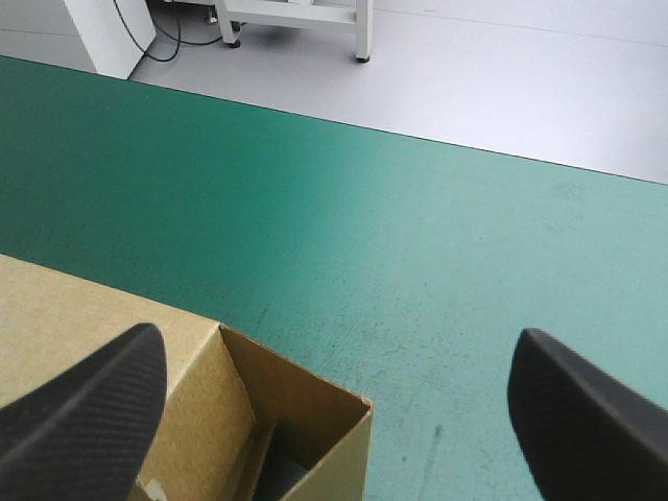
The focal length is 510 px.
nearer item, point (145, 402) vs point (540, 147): point (145, 402)
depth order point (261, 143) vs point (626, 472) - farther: point (261, 143)
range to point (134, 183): 0.635 m
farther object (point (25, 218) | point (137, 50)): point (137, 50)
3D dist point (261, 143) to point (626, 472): 0.628 m
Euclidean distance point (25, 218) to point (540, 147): 1.379 m
